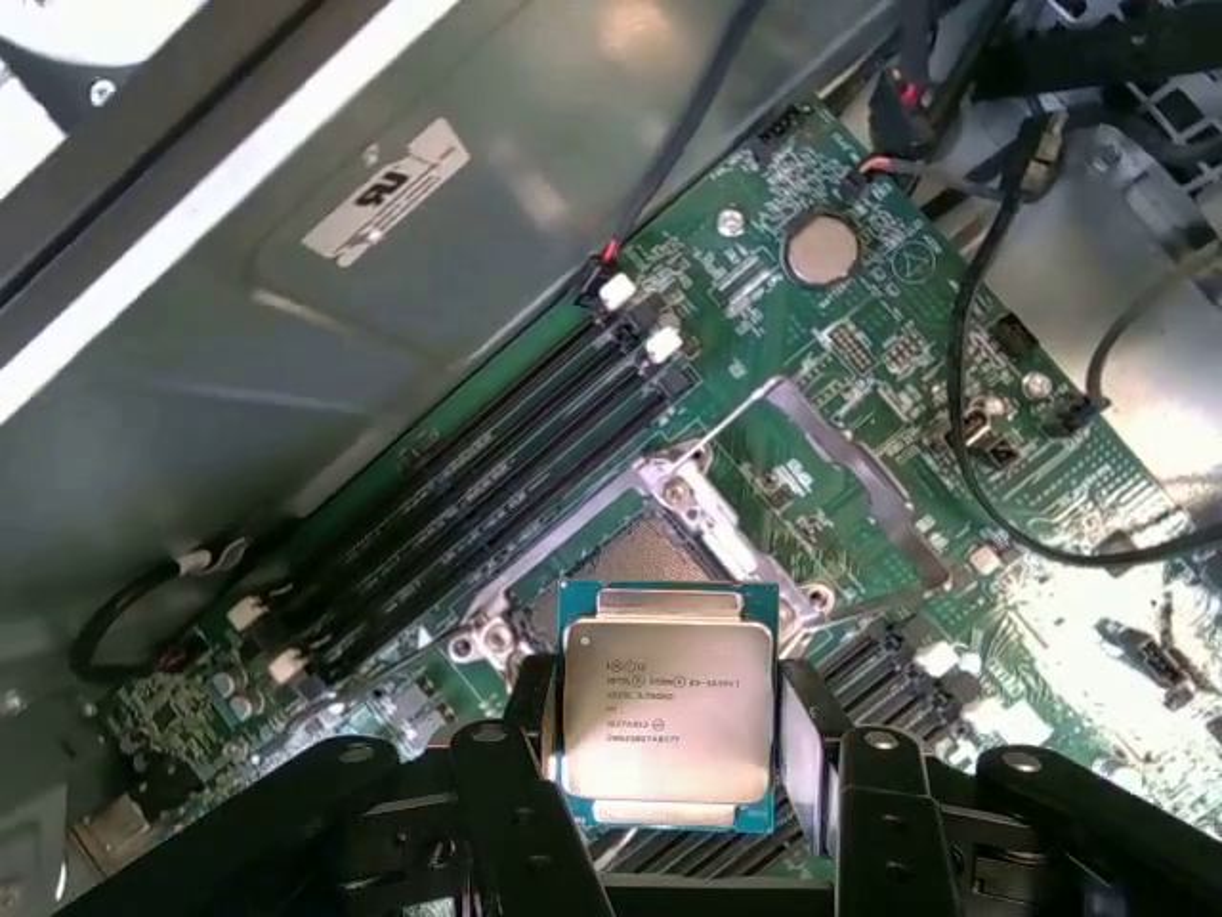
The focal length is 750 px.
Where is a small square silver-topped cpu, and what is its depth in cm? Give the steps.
Location: (669, 679)
Edges: (564, 695), (772, 700)
Size in pixels = √((772 − 564)² + (700 − 695)²) = 208 px
Physical size ≈ 3.8 cm
Distance from the camera = focal length × physical size / size in pixels = 750 × 3.8 / 208 = 13.7 cm
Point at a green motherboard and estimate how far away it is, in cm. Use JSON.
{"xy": [804, 405], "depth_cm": 17.3}
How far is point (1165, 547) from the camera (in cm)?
20.4
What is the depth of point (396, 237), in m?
0.140
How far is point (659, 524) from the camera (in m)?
0.227
